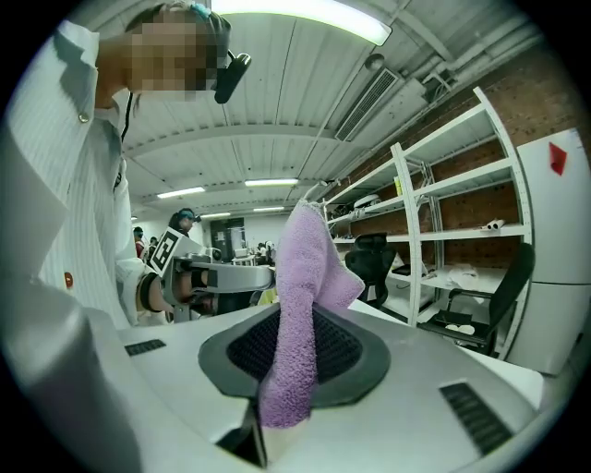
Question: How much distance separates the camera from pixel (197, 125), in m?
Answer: The estimated depth of pixel (197, 125) from the camera is 1.568 m.

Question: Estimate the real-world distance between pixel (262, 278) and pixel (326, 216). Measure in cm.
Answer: A straight line from pixel (262, 278) to pixel (326, 216) would be 330.4 cm long.

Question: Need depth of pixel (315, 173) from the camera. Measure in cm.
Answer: The z-distance from the camera to pixel (315, 173) is 394.5 cm.

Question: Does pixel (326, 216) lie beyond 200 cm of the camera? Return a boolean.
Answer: True

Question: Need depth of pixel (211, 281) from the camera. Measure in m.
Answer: Relative to the camera, pixel (211, 281) sits at a depth of 0.132 m.

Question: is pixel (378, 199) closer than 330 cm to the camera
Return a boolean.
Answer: True

